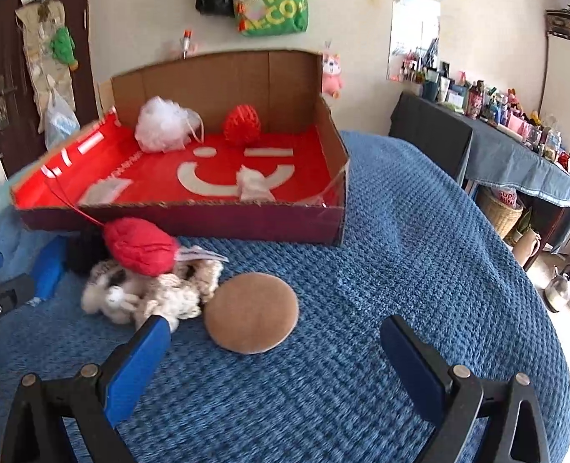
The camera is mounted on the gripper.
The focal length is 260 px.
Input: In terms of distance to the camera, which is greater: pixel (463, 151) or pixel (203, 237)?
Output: pixel (463, 151)
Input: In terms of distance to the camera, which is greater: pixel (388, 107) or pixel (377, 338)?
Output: pixel (388, 107)
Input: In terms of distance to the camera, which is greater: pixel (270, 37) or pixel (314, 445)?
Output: pixel (270, 37)
